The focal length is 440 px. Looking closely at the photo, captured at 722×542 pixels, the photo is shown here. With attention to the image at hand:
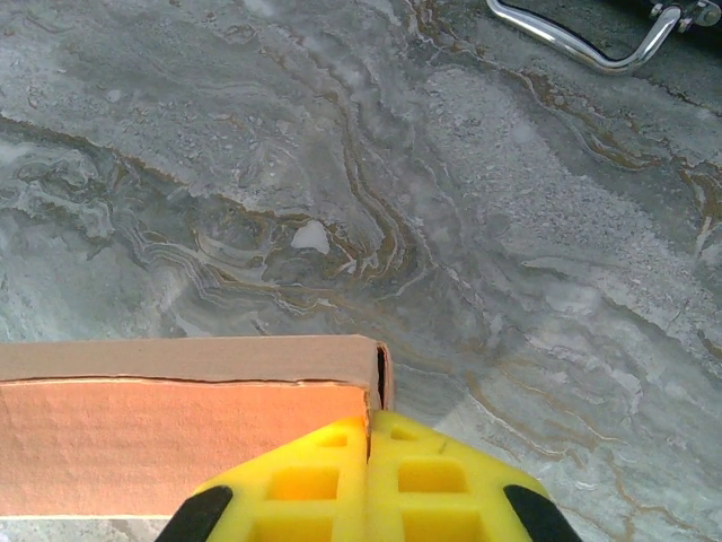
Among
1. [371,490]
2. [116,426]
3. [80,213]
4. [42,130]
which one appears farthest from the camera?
[42,130]

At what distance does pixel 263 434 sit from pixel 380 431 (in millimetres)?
29

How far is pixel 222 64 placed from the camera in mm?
285

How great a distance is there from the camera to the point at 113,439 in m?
0.10

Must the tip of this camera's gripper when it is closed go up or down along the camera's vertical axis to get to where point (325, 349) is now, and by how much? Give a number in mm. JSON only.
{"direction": "up", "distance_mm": 17}

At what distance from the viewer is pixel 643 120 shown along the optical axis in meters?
0.23

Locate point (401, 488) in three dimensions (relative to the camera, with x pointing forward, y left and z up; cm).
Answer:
(7.1, -0.6, -3.5)

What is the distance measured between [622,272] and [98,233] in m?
0.29

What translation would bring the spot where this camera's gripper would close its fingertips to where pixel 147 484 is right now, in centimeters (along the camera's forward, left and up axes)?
(0.9, 5.2, -1.5)

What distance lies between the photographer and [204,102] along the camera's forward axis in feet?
0.91

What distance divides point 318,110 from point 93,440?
0.703 feet

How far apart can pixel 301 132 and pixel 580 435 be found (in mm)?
213

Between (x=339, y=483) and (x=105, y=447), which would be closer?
(x=339, y=483)

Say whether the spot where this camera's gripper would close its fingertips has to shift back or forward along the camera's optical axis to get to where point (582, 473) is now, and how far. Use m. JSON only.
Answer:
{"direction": "forward", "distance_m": 0.092}

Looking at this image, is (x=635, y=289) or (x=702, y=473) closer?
(x=702, y=473)

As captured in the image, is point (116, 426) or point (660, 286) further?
point (660, 286)

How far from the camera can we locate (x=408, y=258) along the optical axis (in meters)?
0.23

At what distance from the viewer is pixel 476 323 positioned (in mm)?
211

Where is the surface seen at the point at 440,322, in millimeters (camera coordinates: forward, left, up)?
(214, -38, -25)

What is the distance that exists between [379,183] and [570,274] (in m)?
0.11

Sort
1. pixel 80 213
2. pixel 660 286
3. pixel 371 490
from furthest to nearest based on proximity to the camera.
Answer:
pixel 80 213, pixel 660 286, pixel 371 490

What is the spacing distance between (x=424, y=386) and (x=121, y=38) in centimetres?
31.2

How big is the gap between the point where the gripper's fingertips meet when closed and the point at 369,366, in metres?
0.01

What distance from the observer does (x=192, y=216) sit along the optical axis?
0.833 feet

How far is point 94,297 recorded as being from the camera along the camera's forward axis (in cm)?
24.8

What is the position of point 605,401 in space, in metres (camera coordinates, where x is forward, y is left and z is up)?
(0.192, -0.107, -0.057)

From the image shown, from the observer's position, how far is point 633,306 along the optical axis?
202 millimetres
